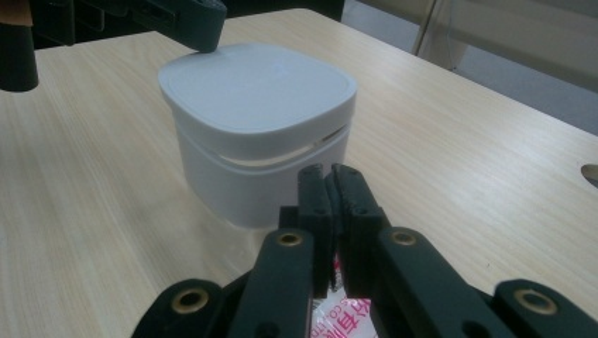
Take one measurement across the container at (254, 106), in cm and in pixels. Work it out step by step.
Actual span ≈ 8.1 cm
Edges: (181, 153), (354, 104)
Span in pixels = √((354 - 181)² + (153 - 104)²) = 180 px
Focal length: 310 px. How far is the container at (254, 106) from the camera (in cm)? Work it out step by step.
Distance from the camera = focal length × actual span / span in pixels = 310 × 8.1 / 180 = 13.9 cm
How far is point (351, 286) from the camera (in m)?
0.077
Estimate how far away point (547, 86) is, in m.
1.962
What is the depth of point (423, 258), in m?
0.062
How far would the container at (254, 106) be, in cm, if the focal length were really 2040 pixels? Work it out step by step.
Distance from the camera = focal length × actual span / span in pixels = 2040 × 8.1 / 180 = 91.8 cm
